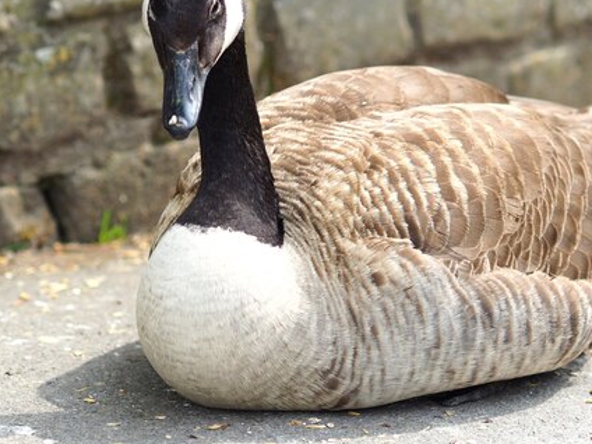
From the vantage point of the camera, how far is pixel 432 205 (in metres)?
3.94

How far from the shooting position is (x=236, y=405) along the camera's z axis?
12.8 ft

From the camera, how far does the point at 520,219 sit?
411cm

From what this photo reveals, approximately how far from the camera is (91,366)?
4.33 meters

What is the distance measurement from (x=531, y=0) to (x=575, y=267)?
217 cm

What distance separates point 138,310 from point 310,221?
0.56 metres

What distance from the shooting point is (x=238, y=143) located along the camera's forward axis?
3932mm

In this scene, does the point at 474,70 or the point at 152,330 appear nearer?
the point at 152,330

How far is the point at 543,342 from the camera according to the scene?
4.03 meters

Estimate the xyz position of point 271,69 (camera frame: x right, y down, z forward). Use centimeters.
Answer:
(-10, -64, 571)

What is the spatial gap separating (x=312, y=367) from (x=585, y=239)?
3.61 ft

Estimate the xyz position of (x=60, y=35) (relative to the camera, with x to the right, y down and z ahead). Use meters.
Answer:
(-0.91, -0.72, 5.25)

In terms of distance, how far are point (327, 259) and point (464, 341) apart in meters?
0.45

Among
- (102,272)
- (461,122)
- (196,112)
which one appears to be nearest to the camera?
(196,112)

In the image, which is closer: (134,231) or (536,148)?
(536,148)

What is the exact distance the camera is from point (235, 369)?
3.76 m

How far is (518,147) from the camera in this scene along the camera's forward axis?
13.9 feet

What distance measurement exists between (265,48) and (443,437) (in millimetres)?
2360

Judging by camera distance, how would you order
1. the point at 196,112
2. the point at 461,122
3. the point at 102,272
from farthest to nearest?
the point at 102,272, the point at 461,122, the point at 196,112

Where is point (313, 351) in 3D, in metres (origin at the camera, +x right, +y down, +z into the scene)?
(0.05, 0.36, 3.77)

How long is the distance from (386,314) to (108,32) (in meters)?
2.09

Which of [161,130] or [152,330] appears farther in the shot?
[161,130]

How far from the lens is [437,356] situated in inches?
151
